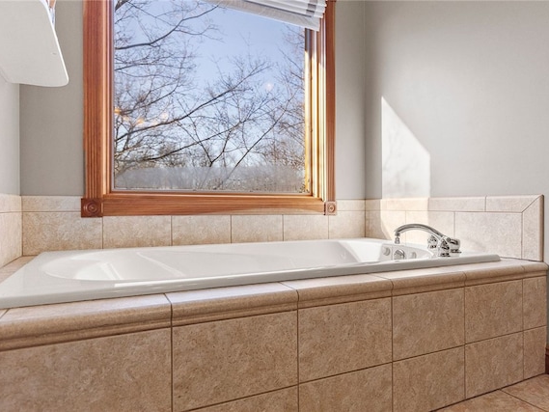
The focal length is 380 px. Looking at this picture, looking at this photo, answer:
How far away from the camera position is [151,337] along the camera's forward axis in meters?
0.93

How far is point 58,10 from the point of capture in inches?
75.5

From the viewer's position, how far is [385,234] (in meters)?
2.52

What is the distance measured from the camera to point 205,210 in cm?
220

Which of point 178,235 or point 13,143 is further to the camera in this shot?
point 178,235

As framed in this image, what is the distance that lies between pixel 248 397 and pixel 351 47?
2.37 m

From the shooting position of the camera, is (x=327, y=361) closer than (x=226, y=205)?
Yes

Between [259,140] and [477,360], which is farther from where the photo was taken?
[259,140]

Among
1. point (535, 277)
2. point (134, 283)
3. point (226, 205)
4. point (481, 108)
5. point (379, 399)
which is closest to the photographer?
point (134, 283)

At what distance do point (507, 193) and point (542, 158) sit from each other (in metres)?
0.22

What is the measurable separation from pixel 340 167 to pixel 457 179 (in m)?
0.79

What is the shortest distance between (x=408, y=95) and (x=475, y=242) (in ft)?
3.19

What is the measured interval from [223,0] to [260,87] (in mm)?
532

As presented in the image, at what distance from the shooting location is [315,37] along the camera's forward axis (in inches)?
102

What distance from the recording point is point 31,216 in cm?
187

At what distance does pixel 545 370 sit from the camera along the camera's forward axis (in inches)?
64.6

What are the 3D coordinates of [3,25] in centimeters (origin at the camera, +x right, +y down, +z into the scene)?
(-84, -56, 118)

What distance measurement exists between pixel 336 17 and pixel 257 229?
155 cm

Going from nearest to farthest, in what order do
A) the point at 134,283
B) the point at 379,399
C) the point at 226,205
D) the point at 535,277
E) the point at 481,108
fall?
the point at 134,283
the point at 379,399
the point at 535,277
the point at 481,108
the point at 226,205

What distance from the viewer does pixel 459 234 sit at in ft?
6.63

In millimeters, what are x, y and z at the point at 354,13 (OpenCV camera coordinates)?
(562, -1355, 2675)

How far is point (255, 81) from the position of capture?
2432 millimetres

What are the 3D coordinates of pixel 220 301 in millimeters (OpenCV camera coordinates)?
(-143, 253, 1007)
